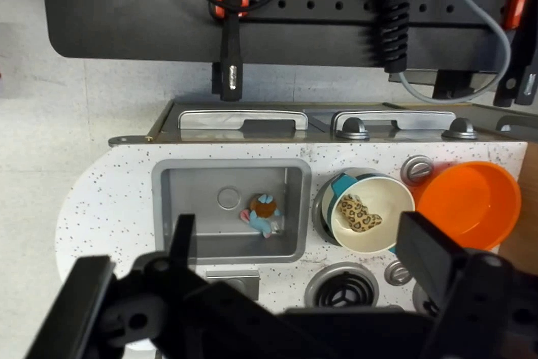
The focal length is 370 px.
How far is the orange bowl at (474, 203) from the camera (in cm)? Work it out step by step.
Actual span ≈ 13.5 cm
Opposite edges: (438, 172), (512, 230)
Span in the image = √((512 − 438)² + (230 − 172)²) = 94 px
Depth = focal length × actual span / span in the image = 370 × 13.5 / 94 = 53.1 cm
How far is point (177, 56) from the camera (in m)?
0.360
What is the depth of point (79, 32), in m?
0.349
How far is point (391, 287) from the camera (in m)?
0.635
